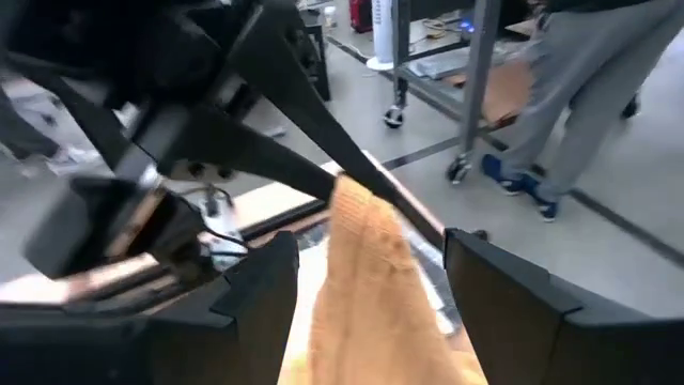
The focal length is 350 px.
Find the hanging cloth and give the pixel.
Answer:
(368, 266)

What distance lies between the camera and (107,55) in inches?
4.46

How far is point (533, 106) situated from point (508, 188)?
44.6 cm

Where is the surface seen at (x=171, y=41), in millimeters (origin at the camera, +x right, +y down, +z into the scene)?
(-56, -49, 113)

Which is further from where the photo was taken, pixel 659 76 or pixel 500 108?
pixel 659 76

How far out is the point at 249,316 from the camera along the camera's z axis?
0.06m

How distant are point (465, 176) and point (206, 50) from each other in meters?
1.79

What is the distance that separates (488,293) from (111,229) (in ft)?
0.47

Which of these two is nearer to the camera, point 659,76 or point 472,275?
point 472,275

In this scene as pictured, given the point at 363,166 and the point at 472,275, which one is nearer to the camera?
the point at 472,275

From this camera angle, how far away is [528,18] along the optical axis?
1.96 metres

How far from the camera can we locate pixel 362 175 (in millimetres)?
129

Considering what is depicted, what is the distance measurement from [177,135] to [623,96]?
1532mm

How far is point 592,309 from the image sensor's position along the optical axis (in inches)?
2.37

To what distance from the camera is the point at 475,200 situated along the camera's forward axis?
1647 mm

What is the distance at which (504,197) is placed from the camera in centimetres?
164.4

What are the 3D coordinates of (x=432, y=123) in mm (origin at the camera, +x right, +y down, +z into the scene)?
(568, -418, 2149)

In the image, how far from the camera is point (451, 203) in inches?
64.64
